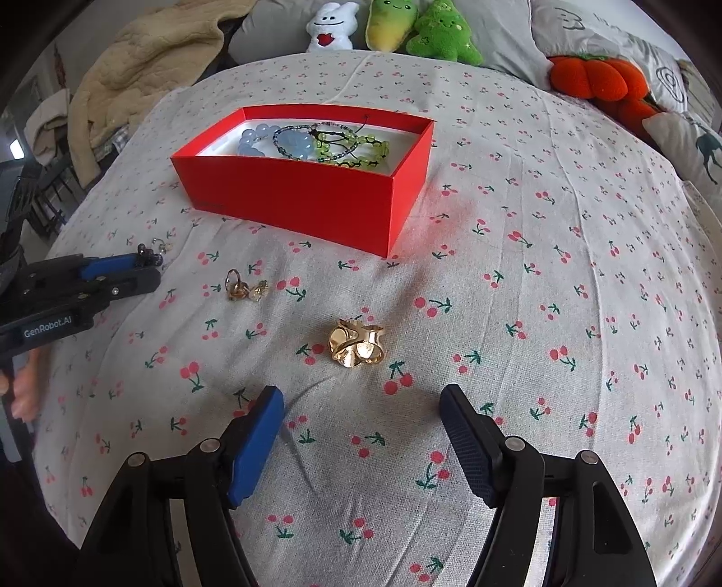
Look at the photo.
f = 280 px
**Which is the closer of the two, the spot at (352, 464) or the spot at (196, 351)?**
the spot at (352, 464)

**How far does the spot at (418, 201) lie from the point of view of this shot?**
187 millimetres

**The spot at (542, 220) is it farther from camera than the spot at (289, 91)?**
no

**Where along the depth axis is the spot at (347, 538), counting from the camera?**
85 millimetres

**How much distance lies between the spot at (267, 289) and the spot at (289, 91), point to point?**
371 millimetres

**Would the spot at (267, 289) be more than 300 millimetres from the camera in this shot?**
no

